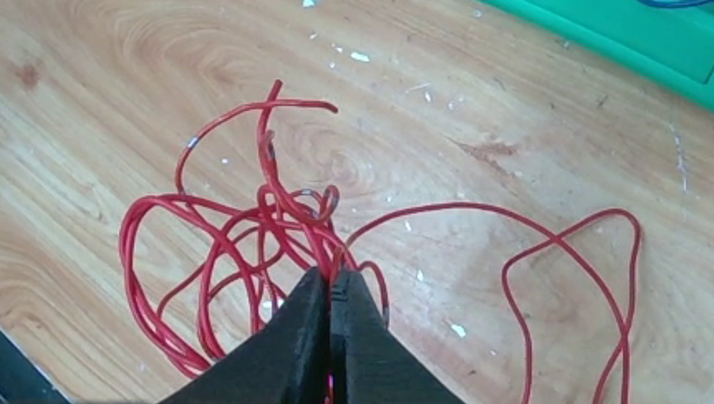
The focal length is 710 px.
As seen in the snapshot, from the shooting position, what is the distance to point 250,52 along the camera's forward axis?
0.338 meters

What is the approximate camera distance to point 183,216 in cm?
32.9

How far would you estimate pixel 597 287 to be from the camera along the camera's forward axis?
26.0cm

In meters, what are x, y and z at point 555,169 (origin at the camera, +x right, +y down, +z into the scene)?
(0.077, -0.012, 0.273)

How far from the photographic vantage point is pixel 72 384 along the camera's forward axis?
13.60 inches

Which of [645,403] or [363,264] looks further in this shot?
[363,264]

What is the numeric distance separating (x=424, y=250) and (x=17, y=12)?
0.281 metres

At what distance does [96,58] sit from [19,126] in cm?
6.0

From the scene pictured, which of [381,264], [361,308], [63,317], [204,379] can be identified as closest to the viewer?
[204,379]

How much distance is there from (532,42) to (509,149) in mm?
45

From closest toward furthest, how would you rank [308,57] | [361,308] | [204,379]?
[204,379] → [361,308] → [308,57]

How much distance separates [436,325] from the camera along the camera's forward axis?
281 mm

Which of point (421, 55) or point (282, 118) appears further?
point (282, 118)

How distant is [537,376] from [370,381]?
0.633ft

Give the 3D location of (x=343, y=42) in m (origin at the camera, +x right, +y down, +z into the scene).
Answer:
(-0.006, -0.072, 0.319)

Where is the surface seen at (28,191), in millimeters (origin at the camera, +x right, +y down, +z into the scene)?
(-173, -6, 378)

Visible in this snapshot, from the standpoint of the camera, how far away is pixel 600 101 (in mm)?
271

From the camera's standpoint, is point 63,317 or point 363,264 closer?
point 363,264

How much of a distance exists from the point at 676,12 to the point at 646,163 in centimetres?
6.1

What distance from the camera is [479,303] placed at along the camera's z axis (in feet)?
0.904

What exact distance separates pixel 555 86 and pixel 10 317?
0.291 metres

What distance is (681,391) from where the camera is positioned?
0.799ft

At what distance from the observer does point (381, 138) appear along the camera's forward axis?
0.997 feet
